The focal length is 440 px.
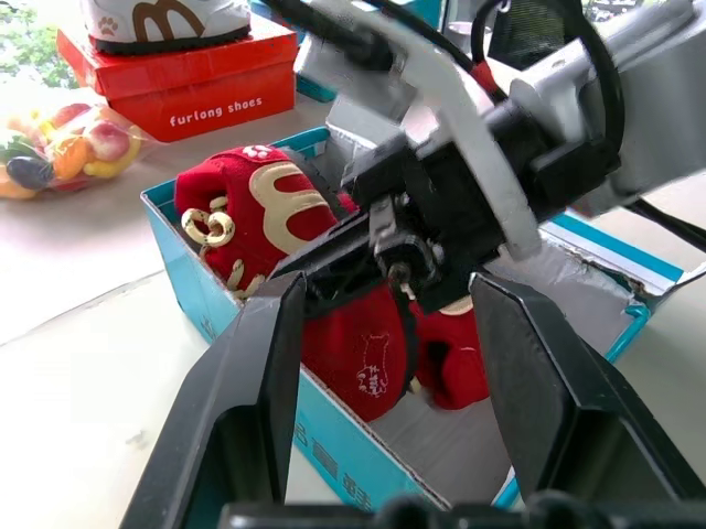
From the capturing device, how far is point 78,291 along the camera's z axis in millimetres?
271

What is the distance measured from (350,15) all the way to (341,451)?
0.466 feet

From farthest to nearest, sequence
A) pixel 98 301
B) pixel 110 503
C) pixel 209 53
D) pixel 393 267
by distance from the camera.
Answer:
pixel 209 53
pixel 98 301
pixel 110 503
pixel 393 267

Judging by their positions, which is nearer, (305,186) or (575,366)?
(575,366)

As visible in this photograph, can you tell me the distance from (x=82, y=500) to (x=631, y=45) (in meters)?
0.27

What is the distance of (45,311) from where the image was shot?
25.9 centimetres

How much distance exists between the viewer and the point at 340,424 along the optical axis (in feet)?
0.47

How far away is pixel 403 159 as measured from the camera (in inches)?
5.57

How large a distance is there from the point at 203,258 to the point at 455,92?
0.430ft

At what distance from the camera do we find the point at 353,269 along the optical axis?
0.15 metres

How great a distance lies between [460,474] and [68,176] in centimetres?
32.8

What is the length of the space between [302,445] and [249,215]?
109mm

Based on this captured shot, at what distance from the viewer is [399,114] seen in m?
0.14

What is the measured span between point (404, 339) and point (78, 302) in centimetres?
20.8

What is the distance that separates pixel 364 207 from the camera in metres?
0.16

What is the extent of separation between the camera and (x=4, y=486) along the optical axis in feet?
0.62

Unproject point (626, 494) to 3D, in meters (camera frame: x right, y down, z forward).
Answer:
(0.039, 0.032, 0.061)

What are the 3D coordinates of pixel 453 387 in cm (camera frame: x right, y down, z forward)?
(4.9, 5.7, 20.6)

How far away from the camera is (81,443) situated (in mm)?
205

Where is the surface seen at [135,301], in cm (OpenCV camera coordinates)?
(-13.5, 2.0, 26.8)

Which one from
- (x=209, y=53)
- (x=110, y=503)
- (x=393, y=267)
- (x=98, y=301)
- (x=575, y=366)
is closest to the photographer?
(x=575, y=366)

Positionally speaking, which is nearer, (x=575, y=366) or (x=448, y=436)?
(x=575, y=366)
